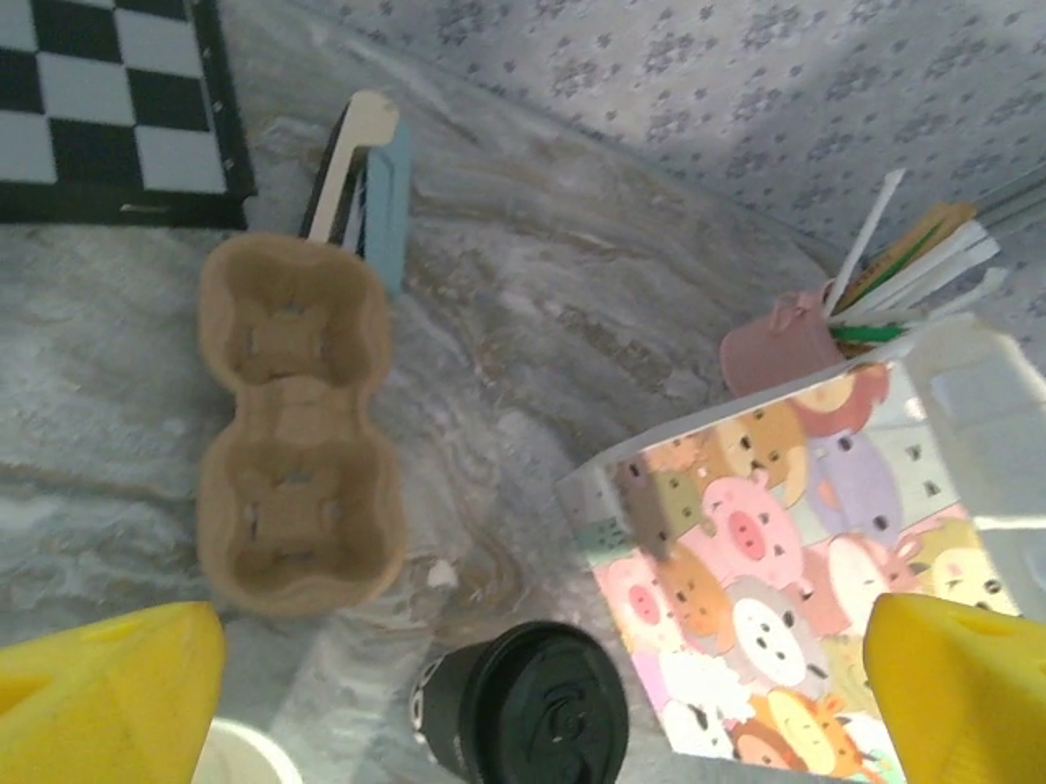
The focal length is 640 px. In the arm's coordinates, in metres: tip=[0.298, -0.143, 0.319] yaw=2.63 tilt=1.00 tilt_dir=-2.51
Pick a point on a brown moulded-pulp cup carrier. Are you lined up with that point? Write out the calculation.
Brown moulded-pulp cup carrier: at (299, 505)
Spot straight below the gripper: (223, 667)
Offset right in the image ≈ 0.025 m
Offset up in the image ≈ 0.088 m
Image right, in the arm's axes = (cos(yaw), sin(yaw)) = (cos(2.63), sin(2.63)) = (-0.872, 0.490)
Image up, in the arm's axes = (-sin(yaw), cos(yaw)) = (-0.490, -0.872)
Move = offset right × image right + offset up × image up = 0.025 × (-0.872, 0.490) + 0.088 × (-0.490, -0.872) = (-0.065, -0.064) m
Goal = tip + move = (0.298, -0.143) + (-0.065, -0.064) = (0.233, -0.207) m
Distance to move = √((-0.065)² + (-0.064)²) = 0.091 m
Lined up (within 0.02 m)? 0.091 ≥ 0.02, so no
